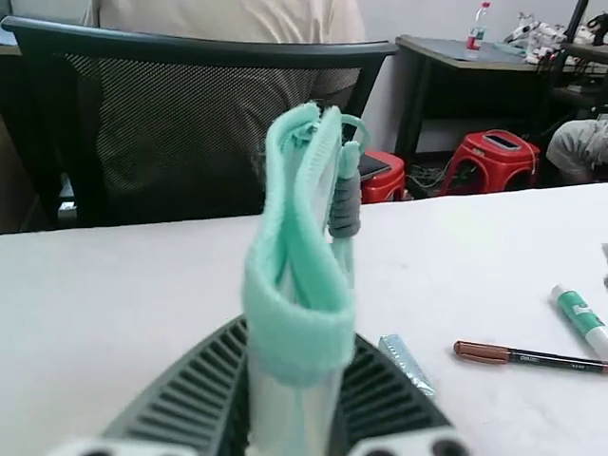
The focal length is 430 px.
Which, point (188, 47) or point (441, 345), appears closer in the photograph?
point (441, 345)

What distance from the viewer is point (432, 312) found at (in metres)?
0.36

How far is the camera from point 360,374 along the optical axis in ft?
0.33

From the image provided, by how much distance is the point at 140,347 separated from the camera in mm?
320

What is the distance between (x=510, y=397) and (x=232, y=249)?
26.5 centimetres

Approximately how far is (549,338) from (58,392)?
365 millimetres

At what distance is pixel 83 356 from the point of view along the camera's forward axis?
1.024 feet

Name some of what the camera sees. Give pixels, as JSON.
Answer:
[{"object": "teal pouch", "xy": [299, 286]}]

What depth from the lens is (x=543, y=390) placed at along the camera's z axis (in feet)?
0.99

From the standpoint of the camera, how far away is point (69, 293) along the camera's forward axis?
367 mm

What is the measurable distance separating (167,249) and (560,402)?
347 millimetres

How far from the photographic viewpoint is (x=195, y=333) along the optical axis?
0.33 m

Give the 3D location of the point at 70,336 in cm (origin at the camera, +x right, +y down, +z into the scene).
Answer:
(-17.7, 7.8, 32.8)

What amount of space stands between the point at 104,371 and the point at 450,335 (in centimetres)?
25.9

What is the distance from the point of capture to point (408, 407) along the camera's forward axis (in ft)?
0.30

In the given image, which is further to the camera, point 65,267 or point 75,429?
point 65,267

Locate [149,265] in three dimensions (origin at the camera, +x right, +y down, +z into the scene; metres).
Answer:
(-0.143, 0.029, 0.398)
